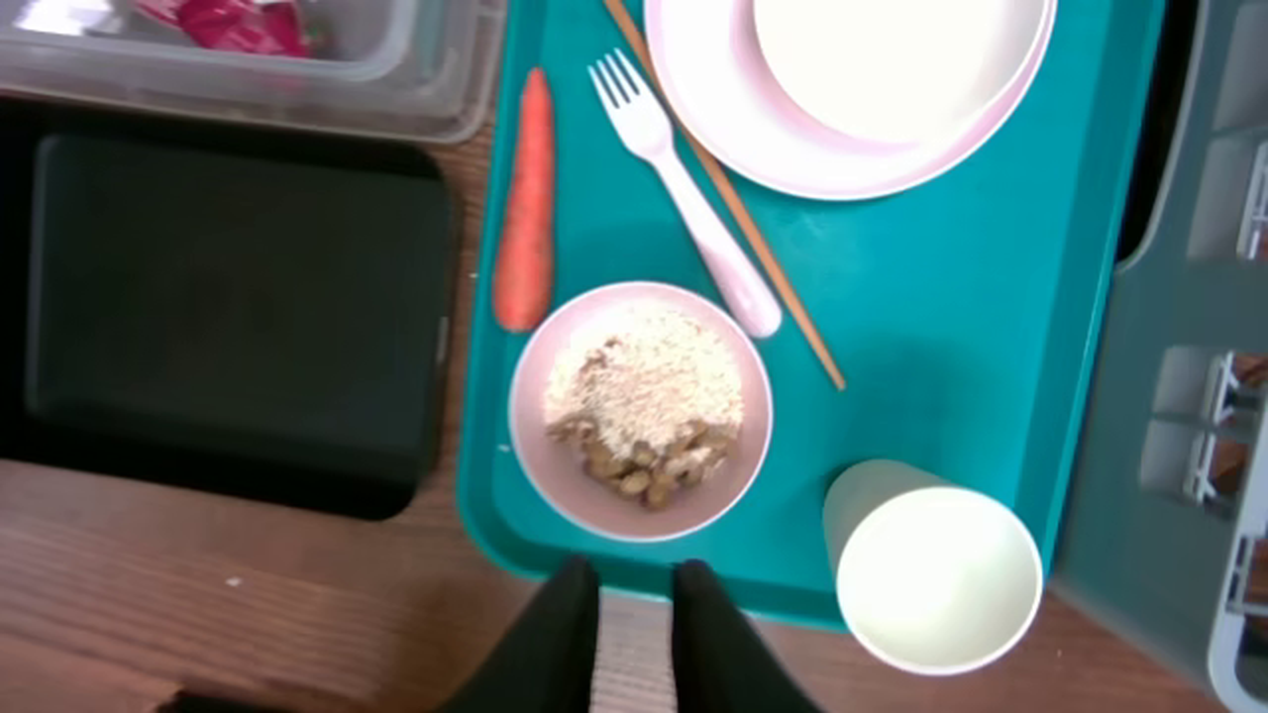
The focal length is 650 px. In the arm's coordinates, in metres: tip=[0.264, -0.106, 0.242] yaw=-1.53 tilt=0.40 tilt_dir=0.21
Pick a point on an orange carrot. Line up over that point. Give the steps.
Orange carrot: pixel (526, 250)
Going straight down, the gripper lands at: (666, 398)
Offset right in the image ≈ -0.069 m
Offset up in the image ≈ 0.071 m
Image right, in the arm's axes = (cos(yaw), sin(yaw)) = (cos(-1.53), sin(-1.53)) = (0.041, -0.999)
Image up, in the arm's axes = (-sin(yaw), cos(yaw)) = (0.999, 0.041)
Move = offset right × image right + offset up × image up = -0.069 × (0.041, -0.999) + 0.071 × (0.999, 0.041) = (0.068, 0.072) m
Goal = tip + move = (0.264, -0.106) + (0.068, 0.072) = (0.332, -0.034) m
Length of the move = √(0.068² + 0.072²) = 0.099 m
Already lined up (within 0.02 m)? 0.099 ≥ 0.02, so no
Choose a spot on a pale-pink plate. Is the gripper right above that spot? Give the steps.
Pale-pink plate: pixel (583, 498)
Going straight down, the gripper lands at: (666, 398)
Offset right in the image ≈ -0.040 m
Offset up in the image ≈ -0.048 m
Image right, in the arm's axes = (cos(yaw), sin(yaw)) = (cos(-1.53), sin(-1.53)) = (0.041, -0.999)
Image up, in the arm's axes = (-sin(yaw), cos(yaw)) = (0.999, 0.041)
Move = offset right × image right + offset up × image up = -0.040 × (0.041, -0.999) + (-0.048) × (0.999, 0.041) = (-0.050, 0.038) m
Goal = tip + move = (0.264, -0.106) + (-0.050, 0.038) = (0.214, -0.068) m
Length of the move = √((-0.050)² + 0.038²) = 0.063 m
Lined up (within 0.02 m)? 0.063 ≥ 0.02, so no
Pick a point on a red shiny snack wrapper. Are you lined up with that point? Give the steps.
Red shiny snack wrapper: pixel (218, 32)
Going straight down, the gripper lands at: (666, 398)
Offset right in the image ≈ -0.217 m
Offset up in the image ≈ 0.175 m
Image right, in the arm's axes = (cos(yaw), sin(yaw)) = (cos(-1.53), sin(-1.53)) = (0.041, -0.999)
Image up, in the arm's axes = (-sin(yaw), cos(yaw)) = (0.999, 0.041)
Move = offset right × image right + offset up × image up = -0.217 × (0.041, -0.999) + 0.175 × (0.999, 0.041) = (0.166, 0.224) m
Goal = tip + move = (0.264, -0.106) + (0.166, 0.224) = (0.430, 0.118) m
Length of the move = √(0.166² + 0.224²) = 0.279 m
Lined up (within 0.02 m)? 0.279 ≥ 0.02, so no
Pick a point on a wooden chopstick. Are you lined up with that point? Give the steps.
Wooden chopstick: pixel (648, 70)
Going straight down, the gripper lands at: (666, 398)
Offset right in the image ≈ -0.011 m
Offset up in the image ≈ 0.163 m
Image right, in the arm's axes = (cos(yaw), sin(yaw)) = (cos(-1.53), sin(-1.53)) = (0.041, -0.999)
Image up, in the arm's axes = (-sin(yaw), cos(yaw)) = (0.999, 0.041)
Move = offset right × image right + offset up × image up = -0.011 × (0.041, -0.999) + 0.163 × (0.999, 0.041) = (0.162, 0.018) m
Goal = tip + move = (0.264, -0.106) + (0.162, 0.018) = (0.426, -0.088) m
Length of the move = √(0.162² + 0.018²) = 0.163 m
Lined up (within 0.02 m)? 0.163 ≥ 0.02, so no
